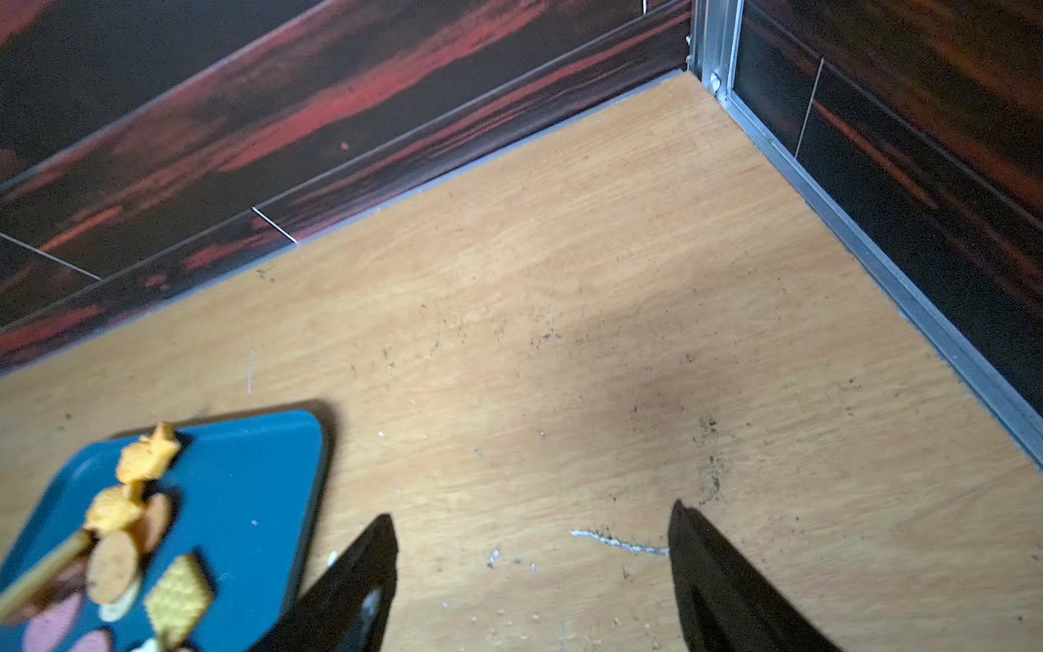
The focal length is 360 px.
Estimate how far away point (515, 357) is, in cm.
25.9
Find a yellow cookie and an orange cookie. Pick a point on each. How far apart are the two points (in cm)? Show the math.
Yellow cookie: pixel (146, 456), depth ≈ 29.6 cm
Orange cookie: pixel (150, 528), depth ≈ 27.2 cm
Offset across the image ≈ 5.0 cm
Depth offset = 29.6 - 27.2 = 2.4 cm
Total distance = sqrt(offset across the image^2 + depth offset^2) = sqrt(5.0^2 + 2.4^2) = 5.5 cm
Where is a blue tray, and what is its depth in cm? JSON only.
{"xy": [244, 478], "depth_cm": 27.8}
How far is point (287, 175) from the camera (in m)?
0.39
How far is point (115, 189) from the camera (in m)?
0.37
